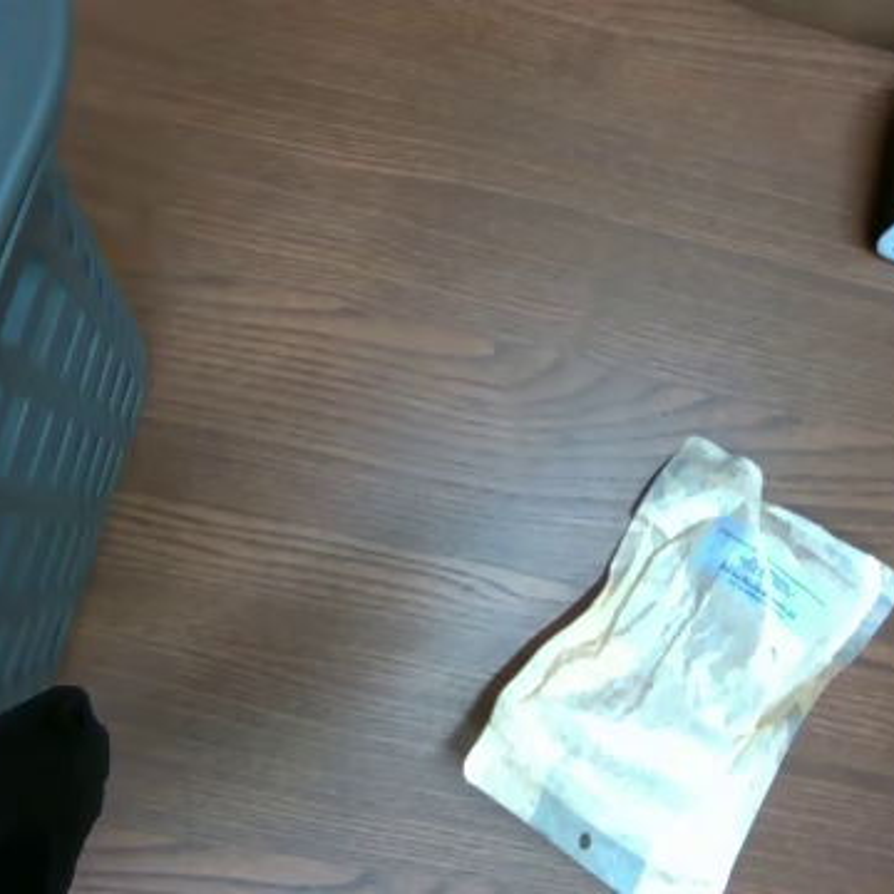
Robot self-check: advance 400 mm in gripper direction; still short of the packet seen at 646,721? True or false? Answer: false
am i left of the packet seen at 646,721
True or false? Answer: true
